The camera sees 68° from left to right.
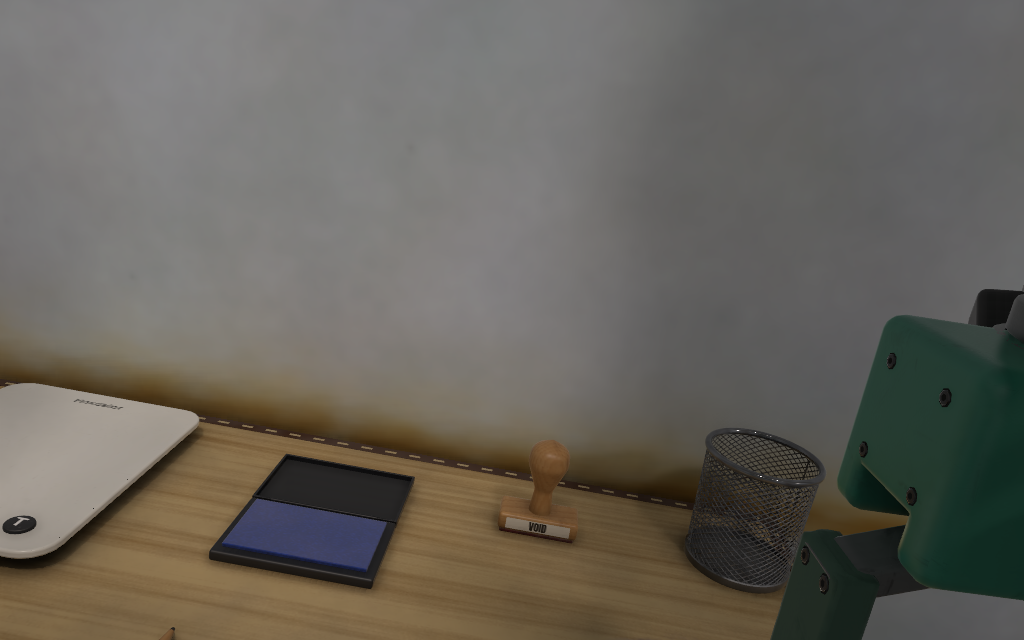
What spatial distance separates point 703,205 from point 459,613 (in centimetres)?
36.6

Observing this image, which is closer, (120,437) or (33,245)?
(120,437)

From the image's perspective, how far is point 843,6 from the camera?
579 millimetres

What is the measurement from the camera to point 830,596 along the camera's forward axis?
0.184 m

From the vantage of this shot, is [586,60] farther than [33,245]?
No

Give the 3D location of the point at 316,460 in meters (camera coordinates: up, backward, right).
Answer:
(-0.117, -0.638, -0.163)

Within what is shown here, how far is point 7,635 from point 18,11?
1.595 ft

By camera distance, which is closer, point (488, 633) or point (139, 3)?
point (488, 633)

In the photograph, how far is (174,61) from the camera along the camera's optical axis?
624 millimetres

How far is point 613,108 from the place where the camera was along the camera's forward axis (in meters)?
0.610

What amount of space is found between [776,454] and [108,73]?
654 mm

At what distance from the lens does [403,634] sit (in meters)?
0.467

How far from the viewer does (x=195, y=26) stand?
615mm

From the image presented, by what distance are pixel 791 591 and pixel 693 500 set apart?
0.510 meters

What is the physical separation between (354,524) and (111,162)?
1.228 ft

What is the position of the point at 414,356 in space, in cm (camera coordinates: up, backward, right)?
(-3.2, -67.9, -8.6)

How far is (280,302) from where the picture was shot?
0.674m

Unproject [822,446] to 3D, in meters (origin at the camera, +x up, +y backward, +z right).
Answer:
(-0.112, -0.675, 0.274)

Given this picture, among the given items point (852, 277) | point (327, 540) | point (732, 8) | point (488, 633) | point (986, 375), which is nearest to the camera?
point (986, 375)

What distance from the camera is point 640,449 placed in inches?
27.08

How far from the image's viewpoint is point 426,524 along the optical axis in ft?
1.925

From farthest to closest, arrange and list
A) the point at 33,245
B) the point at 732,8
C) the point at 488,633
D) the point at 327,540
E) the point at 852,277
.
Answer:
1. the point at 33,245
2. the point at 852,277
3. the point at 732,8
4. the point at 327,540
5. the point at 488,633

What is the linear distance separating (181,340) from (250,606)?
0.998 feet
